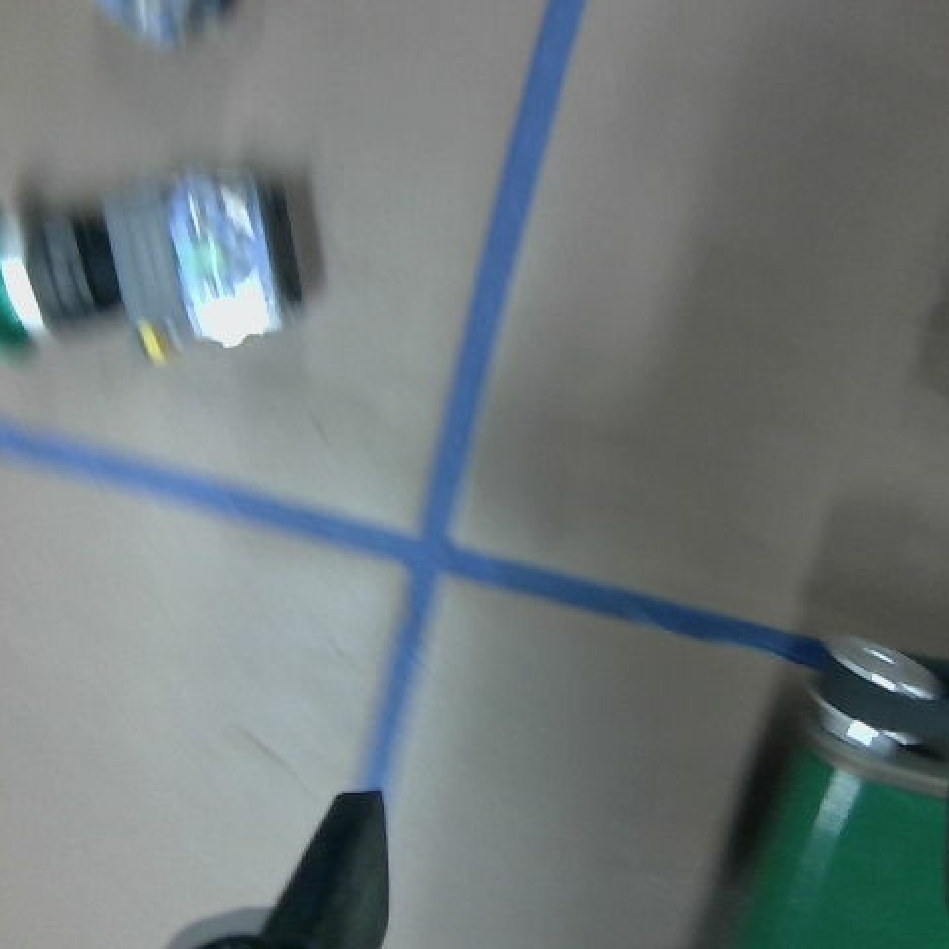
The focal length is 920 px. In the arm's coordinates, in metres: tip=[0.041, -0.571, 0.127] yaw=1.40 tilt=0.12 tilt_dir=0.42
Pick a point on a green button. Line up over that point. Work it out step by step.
Green button: at (127, 265)
Where the gripper would land: (600, 573)
Gap right in the picture ~ -0.121 m
Gap up in the picture ~ 0.096 m
Picture right, in the arm's axes = (cos(yaw), sin(yaw)) = (cos(1.40), sin(1.40)) = (0.170, 0.985)
Picture up, in the arm's axes = (-sin(yaw), cos(yaw)) = (-0.985, 0.170)
Move = gap right * picture right + gap up * picture up = -0.121 * (0.170, 0.985) + 0.096 * (-0.985, 0.170) = (-0.115, -0.103) m
Goal = tip + move = (0.041, -0.571) + (-0.115, -0.103) = (-0.074, -0.674) m
Length of the move = sqrt((-0.115)**2 + (-0.103)**2) = 0.154 m
Lined up already (within 0.02 m)? 0.154 >= 0.02, so no
